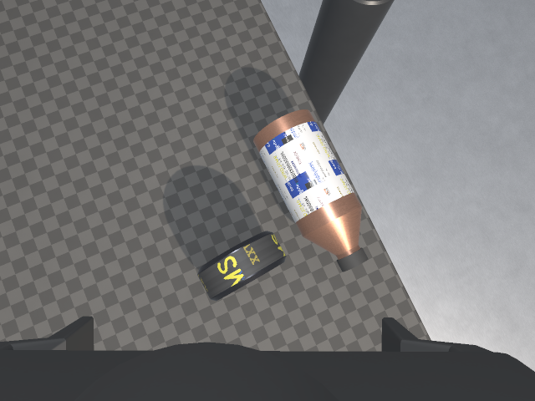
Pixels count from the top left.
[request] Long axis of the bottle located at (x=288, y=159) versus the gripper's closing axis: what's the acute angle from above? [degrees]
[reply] 63
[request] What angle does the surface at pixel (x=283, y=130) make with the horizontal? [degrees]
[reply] 16
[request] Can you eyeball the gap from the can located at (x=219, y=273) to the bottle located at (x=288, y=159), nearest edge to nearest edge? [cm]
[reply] 2.7
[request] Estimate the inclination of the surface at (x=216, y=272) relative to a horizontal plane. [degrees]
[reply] 35
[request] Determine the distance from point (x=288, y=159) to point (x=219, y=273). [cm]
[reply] 13.1
